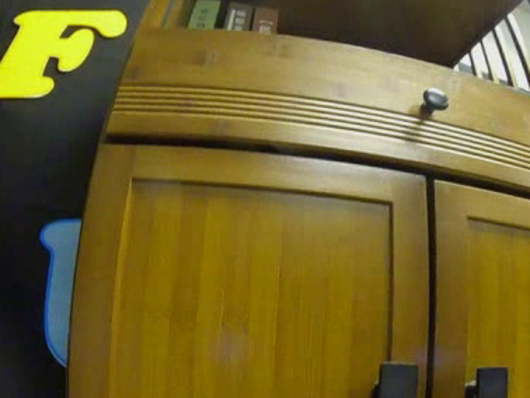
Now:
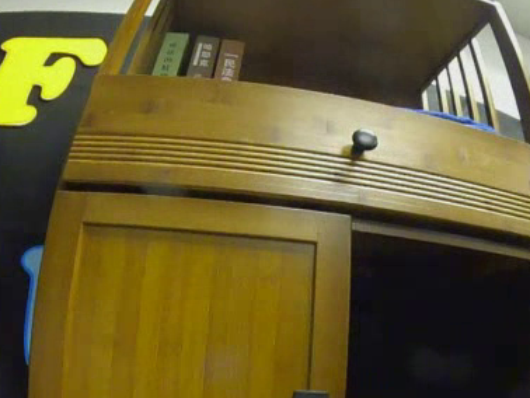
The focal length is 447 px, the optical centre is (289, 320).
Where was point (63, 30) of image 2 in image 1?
[80, 3]
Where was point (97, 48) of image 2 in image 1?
[116, 20]
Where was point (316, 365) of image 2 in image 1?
[396, 334]
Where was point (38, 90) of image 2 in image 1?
[55, 62]
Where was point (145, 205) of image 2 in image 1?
[202, 159]
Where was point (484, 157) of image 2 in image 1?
out of view
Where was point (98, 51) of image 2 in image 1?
[118, 22]
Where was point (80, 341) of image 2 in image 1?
[130, 311]
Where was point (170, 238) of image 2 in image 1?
[233, 195]
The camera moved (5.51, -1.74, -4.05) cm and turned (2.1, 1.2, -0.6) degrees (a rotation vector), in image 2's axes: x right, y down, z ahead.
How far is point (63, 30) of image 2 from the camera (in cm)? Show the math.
Same point in image 1: (80, 3)
Lens distortion: too large to triangulate
Estimated depth ≈ 79.7 cm
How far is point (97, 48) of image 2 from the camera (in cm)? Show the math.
Same point in image 1: (116, 20)
Lens distortion: too large to triangulate
Estimated depth ≈ 82.4 cm
